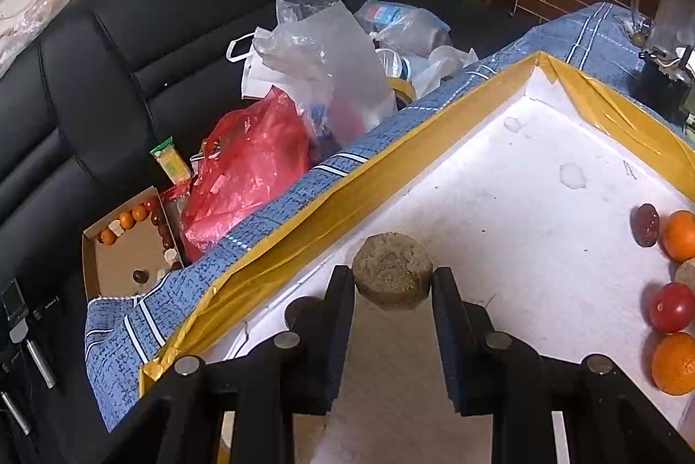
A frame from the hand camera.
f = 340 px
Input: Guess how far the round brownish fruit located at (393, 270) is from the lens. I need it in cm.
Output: 11.7 cm
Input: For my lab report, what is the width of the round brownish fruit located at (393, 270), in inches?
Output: 1.1 in
